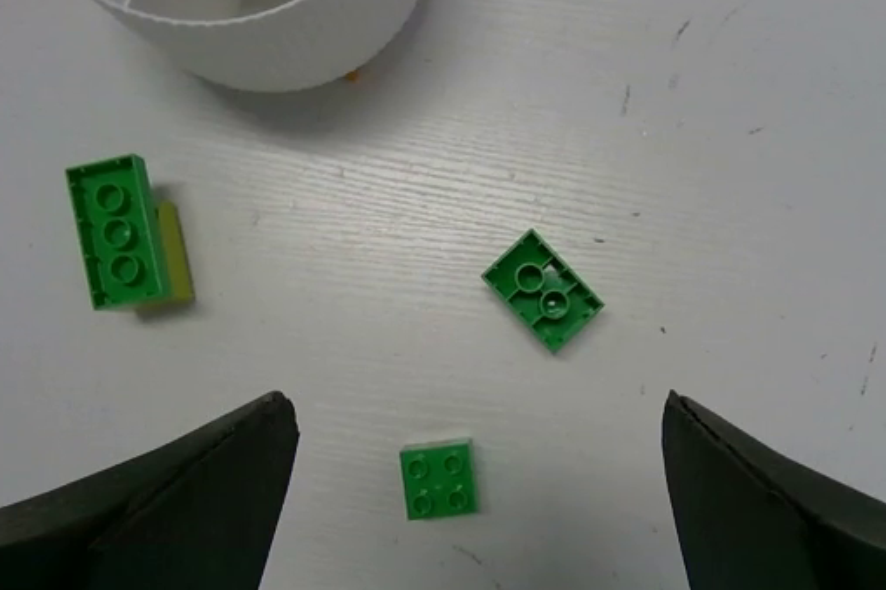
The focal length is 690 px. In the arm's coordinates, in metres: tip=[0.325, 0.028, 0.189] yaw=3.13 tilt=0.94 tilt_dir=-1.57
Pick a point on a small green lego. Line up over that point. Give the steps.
Small green lego: pixel (531, 280)
Where the gripper would land: (496, 389)
Error right in the image ~ 0.015 m
Error up in the image ~ 0.050 m
Image right, in the arm's axes = (cos(yaw), sin(yaw)) = (cos(3.13), sin(3.13)) = (-1.000, 0.012)
Image up, in the arm's axes = (-sin(yaw), cos(yaw)) = (-0.012, -1.000)
Move = error right * image right + error up * image up = 0.015 * (-1.000, 0.012) + 0.050 * (-0.012, -1.000) = (-0.016, -0.050) m
Target = tip + move = (0.325, 0.028) + (-0.016, -0.050) = (0.309, -0.022) m
Distance to move = sqrt((-0.016)**2 + (-0.050)**2) = 0.052 m
Lined up before the move (within 0.02 m)? 0.052 >= 0.02, so no
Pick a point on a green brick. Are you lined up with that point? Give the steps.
Green brick: pixel (112, 201)
Where the gripper would land: (496, 389)
Error right in the image ~ -0.171 m
Error up in the image ~ 0.082 m
Image right, in the arm's axes = (cos(yaw), sin(yaw)) = (cos(3.13), sin(3.13)) = (-1.000, 0.012)
Image up, in the arm's axes = (-sin(yaw), cos(yaw)) = (-0.012, -1.000)
Move = error right * image right + error up * image up = -0.171 * (-1.000, 0.012) + 0.082 * (-0.012, -1.000) = (0.170, -0.084) m
Target = tip + move = (0.325, 0.028) + (0.170, -0.084) = (0.495, -0.056) m
Distance to move = sqrt(0.170**2 + (-0.084)**2) = 0.190 m
Lined up (within 0.02 m)? 0.190 >= 0.02, so no
